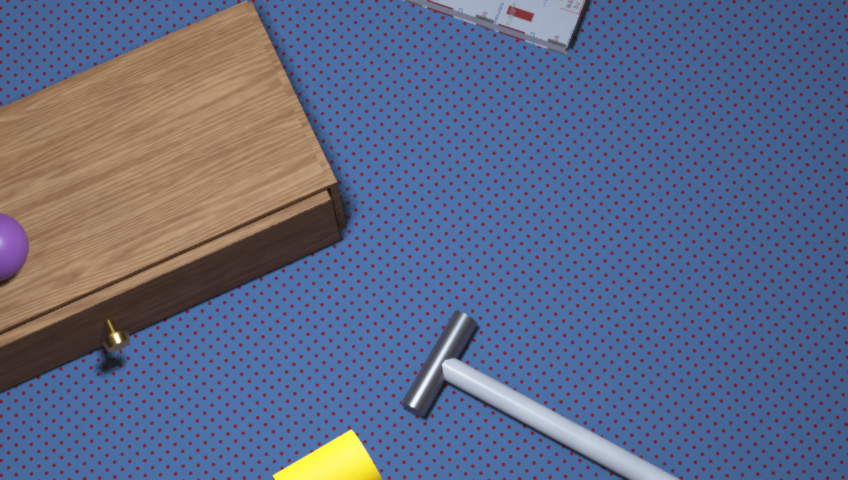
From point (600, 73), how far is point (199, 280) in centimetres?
48.0

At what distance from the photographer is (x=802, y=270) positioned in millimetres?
2875

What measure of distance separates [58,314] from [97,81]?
23.9 cm

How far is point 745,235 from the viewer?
2.89m

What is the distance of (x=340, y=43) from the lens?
2.96 metres

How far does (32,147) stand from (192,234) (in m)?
0.18

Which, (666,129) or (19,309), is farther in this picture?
(666,129)

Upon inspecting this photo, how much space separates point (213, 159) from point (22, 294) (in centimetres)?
22.8

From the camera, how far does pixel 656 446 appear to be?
282.7 cm

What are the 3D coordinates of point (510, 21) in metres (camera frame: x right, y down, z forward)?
(0.090, -0.228, 2.942)

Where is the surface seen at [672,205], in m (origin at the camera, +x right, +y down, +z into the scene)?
(0.256, -0.036, 2.901)

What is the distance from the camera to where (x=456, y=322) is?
2845 mm

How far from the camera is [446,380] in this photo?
111.80 inches

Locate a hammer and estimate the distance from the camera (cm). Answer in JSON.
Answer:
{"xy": [514, 403], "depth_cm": 281.9}

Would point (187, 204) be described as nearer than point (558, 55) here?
Yes

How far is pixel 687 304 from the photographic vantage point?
2.87 m

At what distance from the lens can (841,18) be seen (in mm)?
2954
